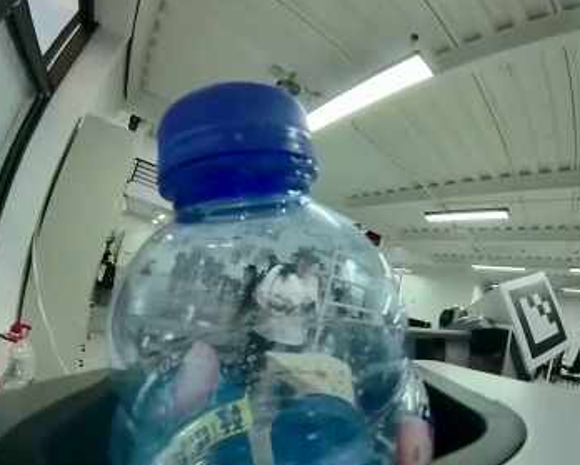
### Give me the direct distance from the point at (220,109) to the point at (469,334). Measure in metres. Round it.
roughly 0.2 m

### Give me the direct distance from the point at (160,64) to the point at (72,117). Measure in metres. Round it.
roughly 1.3 m

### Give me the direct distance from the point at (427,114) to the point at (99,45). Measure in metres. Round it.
roughly 2.8 m

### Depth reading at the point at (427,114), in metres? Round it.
roughly 2.1 m

